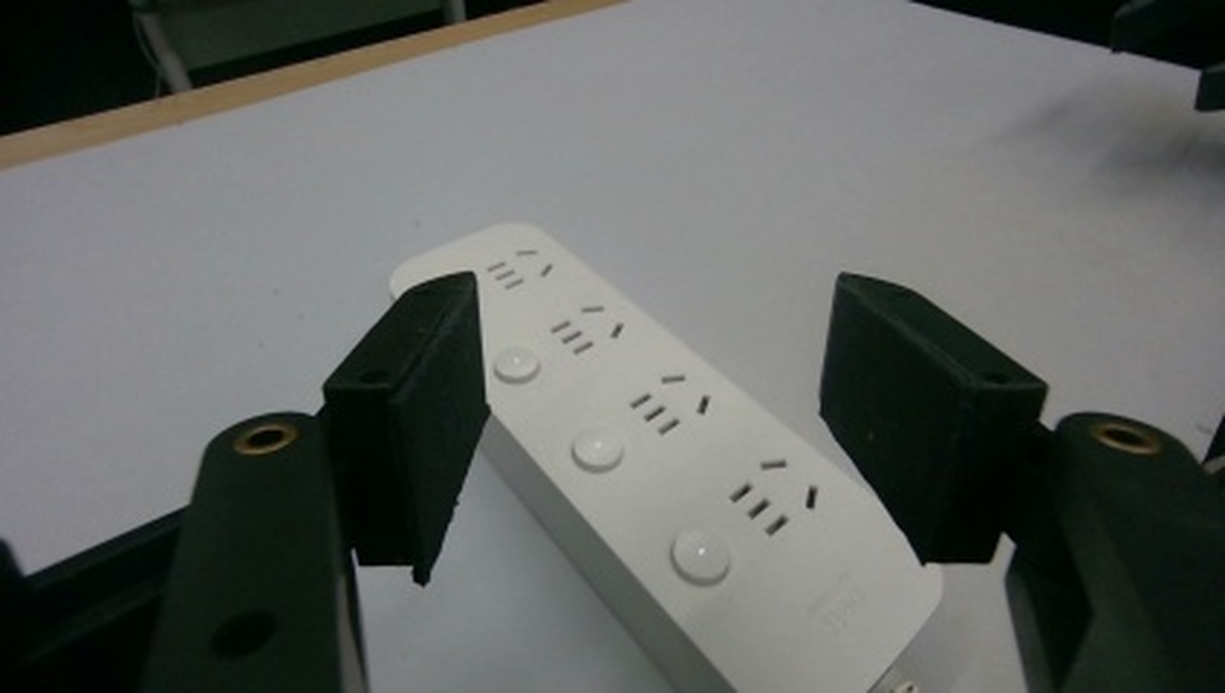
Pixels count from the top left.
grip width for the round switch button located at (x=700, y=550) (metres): 0.014
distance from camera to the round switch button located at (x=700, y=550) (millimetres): 160
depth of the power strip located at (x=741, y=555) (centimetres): 16.1
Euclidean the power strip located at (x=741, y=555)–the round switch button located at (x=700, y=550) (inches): 0.4
